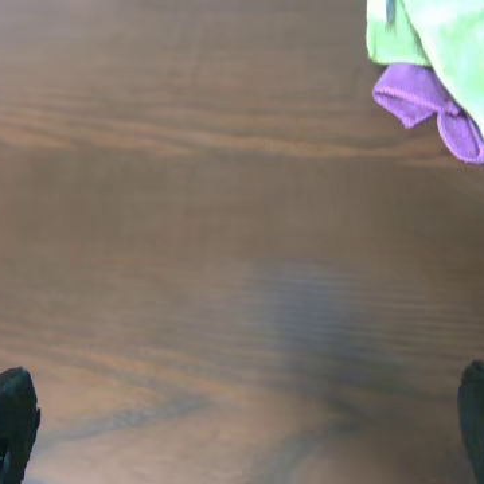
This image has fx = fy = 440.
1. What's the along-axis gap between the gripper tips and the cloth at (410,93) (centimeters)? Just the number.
27.1
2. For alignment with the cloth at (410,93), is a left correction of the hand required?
no
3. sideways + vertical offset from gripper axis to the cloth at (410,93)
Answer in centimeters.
12.8 right, 3.6 up
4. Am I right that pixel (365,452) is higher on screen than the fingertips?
no
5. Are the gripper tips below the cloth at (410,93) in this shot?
yes
